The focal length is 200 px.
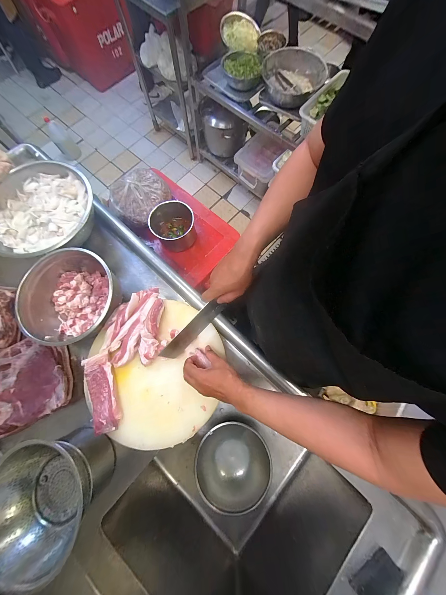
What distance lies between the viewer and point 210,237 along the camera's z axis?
37.65 inches

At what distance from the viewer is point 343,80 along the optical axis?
1.009 metres

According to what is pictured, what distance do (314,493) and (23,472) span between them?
859 millimetres

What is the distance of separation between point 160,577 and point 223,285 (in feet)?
2.740

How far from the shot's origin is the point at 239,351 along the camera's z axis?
60.0cm

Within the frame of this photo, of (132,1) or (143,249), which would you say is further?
(132,1)

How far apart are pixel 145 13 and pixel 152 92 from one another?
664 mm

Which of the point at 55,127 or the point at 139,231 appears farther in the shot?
the point at 55,127

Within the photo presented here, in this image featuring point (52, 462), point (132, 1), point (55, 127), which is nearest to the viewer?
point (52, 462)

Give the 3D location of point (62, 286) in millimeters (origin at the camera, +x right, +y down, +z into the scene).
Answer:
(-475, -32, 581)

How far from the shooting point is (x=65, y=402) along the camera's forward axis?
0.519 m

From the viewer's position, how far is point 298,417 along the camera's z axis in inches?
13.06

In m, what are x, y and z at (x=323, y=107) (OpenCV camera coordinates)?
(0.524, -0.985, 1.017)

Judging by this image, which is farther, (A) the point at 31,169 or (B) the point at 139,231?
(B) the point at 139,231

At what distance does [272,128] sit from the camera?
1.187 meters

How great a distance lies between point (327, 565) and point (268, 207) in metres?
0.891

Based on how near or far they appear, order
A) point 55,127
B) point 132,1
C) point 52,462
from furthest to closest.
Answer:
point 55,127
point 132,1
point 52,462

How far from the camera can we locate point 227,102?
3.814 ft

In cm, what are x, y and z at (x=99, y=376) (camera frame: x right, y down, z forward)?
(-30.3, 19.5, 48.2)

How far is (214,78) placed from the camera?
1.136 meters

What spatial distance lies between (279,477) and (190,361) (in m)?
0.739

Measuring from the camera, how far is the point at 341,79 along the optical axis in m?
1.001

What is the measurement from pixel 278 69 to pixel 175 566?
220.7 centimetres
